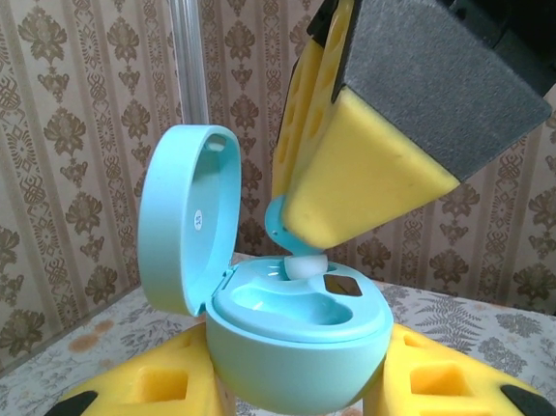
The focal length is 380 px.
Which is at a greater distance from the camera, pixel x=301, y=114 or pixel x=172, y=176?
Pixel x=301, y=114
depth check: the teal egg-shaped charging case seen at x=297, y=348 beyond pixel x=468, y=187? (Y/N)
N
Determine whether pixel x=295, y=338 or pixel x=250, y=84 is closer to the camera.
Pixel x=295, y=338
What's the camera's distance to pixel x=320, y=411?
68 mm
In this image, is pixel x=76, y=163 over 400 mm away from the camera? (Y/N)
Y
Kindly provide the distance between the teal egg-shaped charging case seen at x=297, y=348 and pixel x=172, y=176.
35 mm
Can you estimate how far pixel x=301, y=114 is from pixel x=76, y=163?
599 mm
